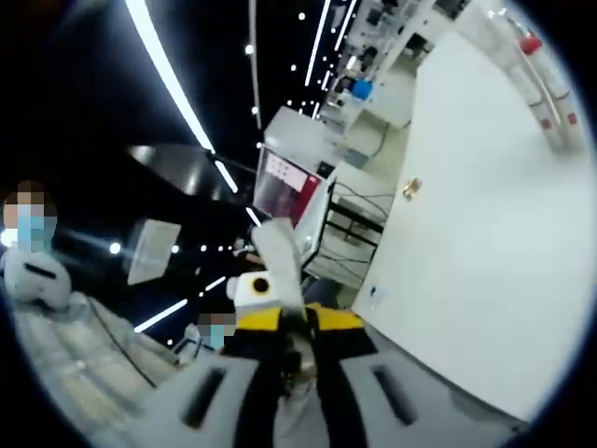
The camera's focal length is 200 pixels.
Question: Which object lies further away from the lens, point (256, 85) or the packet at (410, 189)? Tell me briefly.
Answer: Point (256, 85) is the farther one.

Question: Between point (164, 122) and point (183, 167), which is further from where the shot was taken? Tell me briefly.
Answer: Point (164, 122) lies farther out.

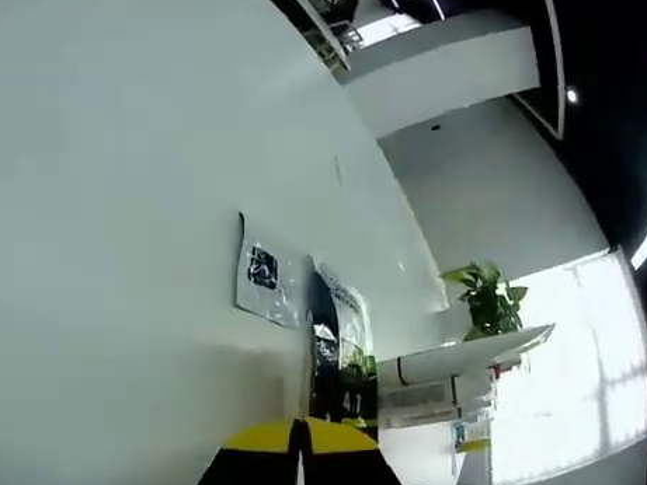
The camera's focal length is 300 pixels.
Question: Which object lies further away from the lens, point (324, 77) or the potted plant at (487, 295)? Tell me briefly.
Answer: The potted plant at (487, 295) is the farther one.

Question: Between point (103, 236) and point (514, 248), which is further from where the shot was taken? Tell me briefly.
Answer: Point (514, 248) lies farther out.

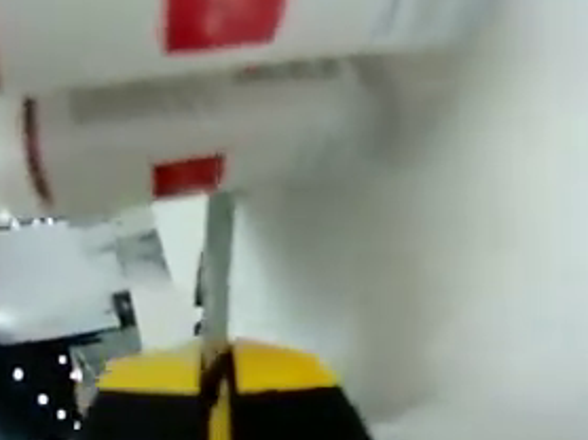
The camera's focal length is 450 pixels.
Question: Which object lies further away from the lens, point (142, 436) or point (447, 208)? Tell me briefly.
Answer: Point (447, 208) is the farther one.

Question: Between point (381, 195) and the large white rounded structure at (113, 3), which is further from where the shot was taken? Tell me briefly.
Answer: Point (381, 195) lies farther out.

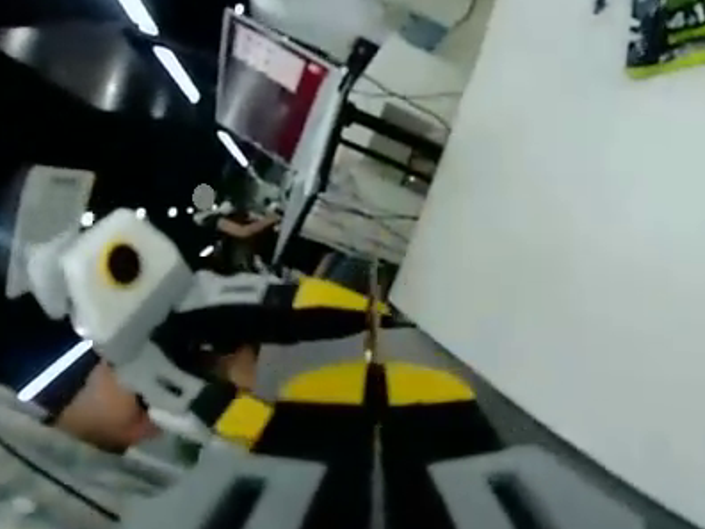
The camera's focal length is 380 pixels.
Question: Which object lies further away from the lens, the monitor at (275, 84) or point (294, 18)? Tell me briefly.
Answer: Point (294, 18) is the farther one.

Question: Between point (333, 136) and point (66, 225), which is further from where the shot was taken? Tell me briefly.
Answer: Point (66, 225) lies farther out.

